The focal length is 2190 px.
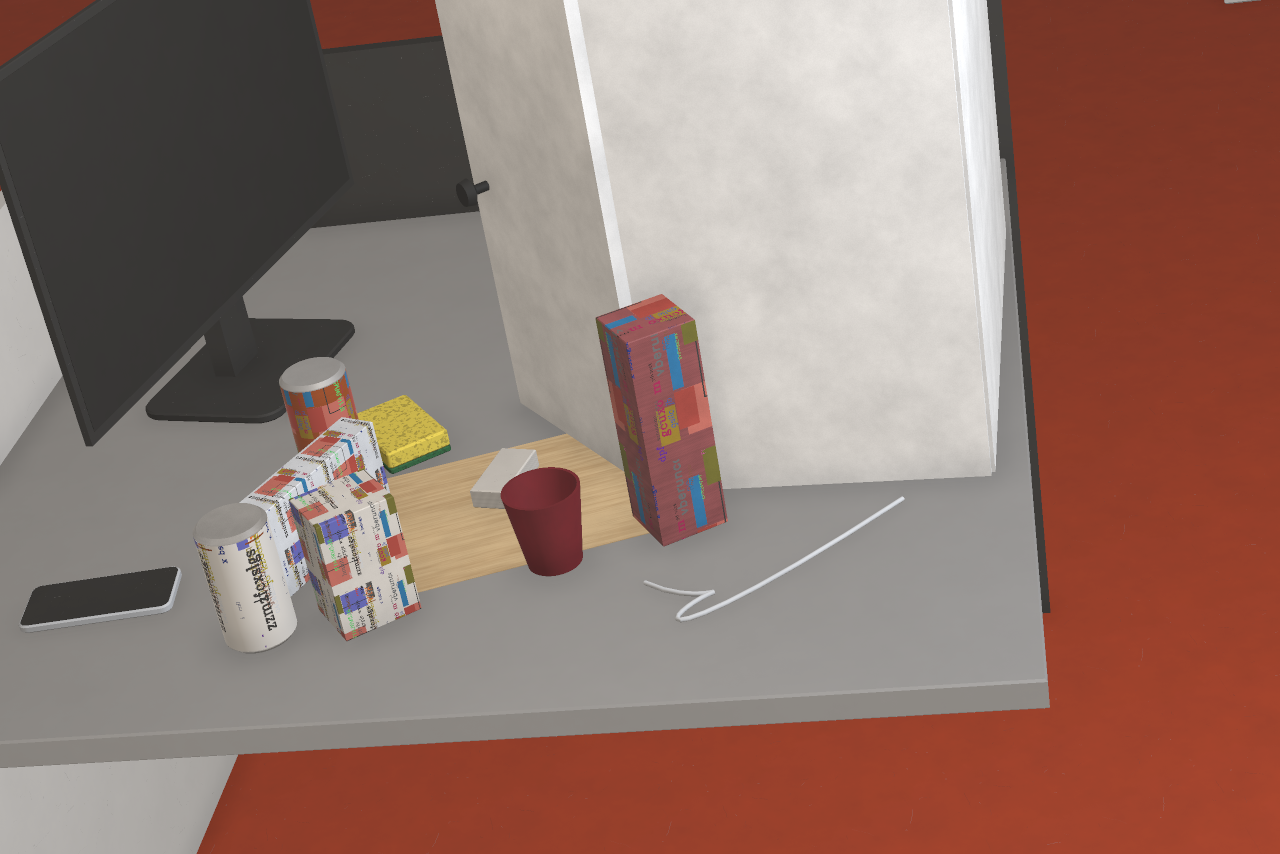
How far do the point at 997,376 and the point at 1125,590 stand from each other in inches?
36.38

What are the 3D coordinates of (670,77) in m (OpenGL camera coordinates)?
(0.026, 0.296, -1.856)

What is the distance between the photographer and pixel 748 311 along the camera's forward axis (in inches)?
77.13

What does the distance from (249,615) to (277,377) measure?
0.523m

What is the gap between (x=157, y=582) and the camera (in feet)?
6.763

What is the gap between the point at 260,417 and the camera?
2.320 m

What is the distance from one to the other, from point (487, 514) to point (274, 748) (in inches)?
13.42

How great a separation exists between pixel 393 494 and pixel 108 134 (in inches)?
17.81

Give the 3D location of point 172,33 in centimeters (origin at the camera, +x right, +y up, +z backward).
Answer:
(-48.2, 40.5, -225.6)

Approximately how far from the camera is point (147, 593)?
204.7cm

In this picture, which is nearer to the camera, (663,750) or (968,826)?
(968,826)

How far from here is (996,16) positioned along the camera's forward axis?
252.7 centimetres

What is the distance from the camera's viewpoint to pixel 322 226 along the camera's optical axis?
9.063ft

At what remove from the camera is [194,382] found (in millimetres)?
2414

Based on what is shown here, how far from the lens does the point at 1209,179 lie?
4.016m

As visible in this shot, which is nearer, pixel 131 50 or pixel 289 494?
pixel 289 494

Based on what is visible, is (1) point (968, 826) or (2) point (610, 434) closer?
(2) point (610, 434)
